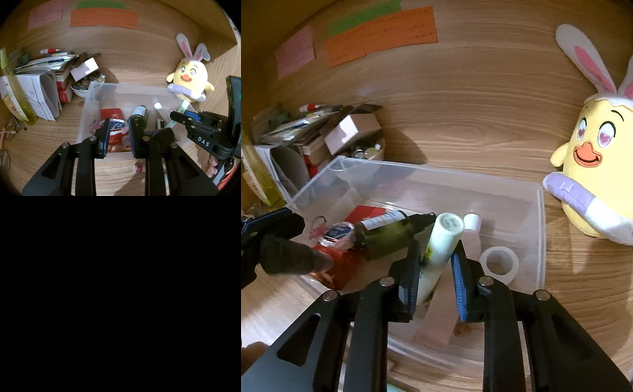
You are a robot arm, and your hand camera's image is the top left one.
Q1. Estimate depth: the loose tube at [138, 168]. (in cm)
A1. Roughly 13.0cm.

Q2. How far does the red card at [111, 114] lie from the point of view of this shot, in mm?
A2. About 229mm.

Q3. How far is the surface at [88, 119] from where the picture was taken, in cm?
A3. Estimated at 15.8cm.

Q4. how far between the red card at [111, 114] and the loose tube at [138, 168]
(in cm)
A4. roughly 14.2cm

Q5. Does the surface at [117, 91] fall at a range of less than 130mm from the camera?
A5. No.

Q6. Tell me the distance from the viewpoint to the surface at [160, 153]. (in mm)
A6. It's about 56mm away.

